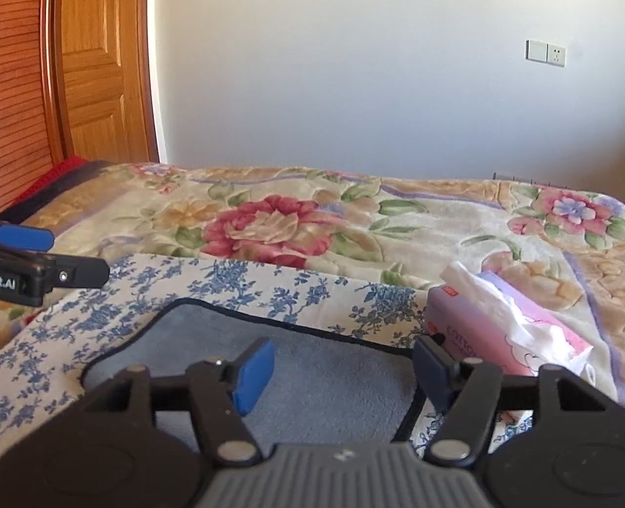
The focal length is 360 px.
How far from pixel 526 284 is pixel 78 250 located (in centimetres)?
80.2

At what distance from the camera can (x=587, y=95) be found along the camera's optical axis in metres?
1.078

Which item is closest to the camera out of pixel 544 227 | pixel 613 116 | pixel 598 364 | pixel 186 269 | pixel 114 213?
pixel 598 364

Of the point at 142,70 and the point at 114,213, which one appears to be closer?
the point at 114,213

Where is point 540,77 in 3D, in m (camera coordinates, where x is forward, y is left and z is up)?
(1.137, -0.912, 0.732)

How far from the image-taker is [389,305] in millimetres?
422

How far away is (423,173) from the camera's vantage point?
1.524 m

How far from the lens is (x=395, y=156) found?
1.536 metres

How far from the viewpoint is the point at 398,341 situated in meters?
0.369

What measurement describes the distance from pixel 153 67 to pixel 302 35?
89.6 centimetres

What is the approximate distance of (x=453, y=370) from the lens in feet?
0.287

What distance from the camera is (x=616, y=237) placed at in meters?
0.548

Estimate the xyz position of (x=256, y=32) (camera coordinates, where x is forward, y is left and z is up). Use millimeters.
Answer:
(1475, 288, 1041)

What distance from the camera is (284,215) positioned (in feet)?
2.369

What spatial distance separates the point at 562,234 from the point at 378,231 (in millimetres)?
371

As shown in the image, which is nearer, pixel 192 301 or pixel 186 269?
pixel 192 301

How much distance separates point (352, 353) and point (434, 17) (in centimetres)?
143.5

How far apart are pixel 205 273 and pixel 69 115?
139.0 centimetres

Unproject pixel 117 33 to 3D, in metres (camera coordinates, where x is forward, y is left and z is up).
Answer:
(1.411, 1.031, 1.124)

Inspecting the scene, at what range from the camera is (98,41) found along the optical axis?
132.6 cm

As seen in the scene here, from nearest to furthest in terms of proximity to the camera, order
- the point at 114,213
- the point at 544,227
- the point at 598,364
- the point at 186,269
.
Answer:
the point at 598,364 → the point at 186,269 → the point at 544,227 → the point at 114,213

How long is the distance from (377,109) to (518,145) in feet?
2.067

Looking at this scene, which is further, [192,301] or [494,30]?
[494,30]
